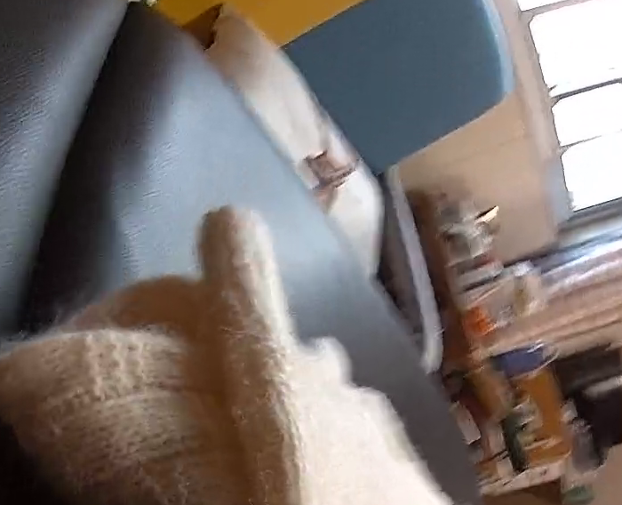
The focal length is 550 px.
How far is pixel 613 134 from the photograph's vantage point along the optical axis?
5.105ft

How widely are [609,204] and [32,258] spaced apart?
199.7cm

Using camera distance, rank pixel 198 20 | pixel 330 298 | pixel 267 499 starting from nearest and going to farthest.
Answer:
pixel 267 499 < pixel 330 298 < pixel 198 20

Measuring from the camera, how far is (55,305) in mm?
168

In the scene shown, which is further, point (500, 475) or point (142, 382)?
point (500, 475)

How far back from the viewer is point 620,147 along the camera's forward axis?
5.238ft

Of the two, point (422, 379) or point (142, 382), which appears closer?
point (142, 382)

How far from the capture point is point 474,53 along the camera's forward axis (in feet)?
3.367

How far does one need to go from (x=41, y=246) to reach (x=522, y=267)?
1692 millimetres

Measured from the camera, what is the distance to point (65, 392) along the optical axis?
0.102 metres

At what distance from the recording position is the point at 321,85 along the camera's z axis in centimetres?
98.4

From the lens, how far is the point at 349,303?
493 mm

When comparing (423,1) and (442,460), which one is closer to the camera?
(442,460)

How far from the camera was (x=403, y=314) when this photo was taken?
966 millimetres

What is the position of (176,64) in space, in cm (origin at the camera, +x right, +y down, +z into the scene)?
(-8.1, -12.7, 33.8)

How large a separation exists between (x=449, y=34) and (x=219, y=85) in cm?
74.3

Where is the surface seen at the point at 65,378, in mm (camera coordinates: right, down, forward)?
(-51, 24, 104)

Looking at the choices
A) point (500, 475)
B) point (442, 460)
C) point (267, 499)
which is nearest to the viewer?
point (267, 499)

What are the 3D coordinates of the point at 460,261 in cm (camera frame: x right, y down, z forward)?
(42.0, 1.1, 151.4)

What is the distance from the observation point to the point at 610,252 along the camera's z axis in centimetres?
168.0

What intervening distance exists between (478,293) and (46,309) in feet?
4.659

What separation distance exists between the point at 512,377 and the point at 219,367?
228.9 cm

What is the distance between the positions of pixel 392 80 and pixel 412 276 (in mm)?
379
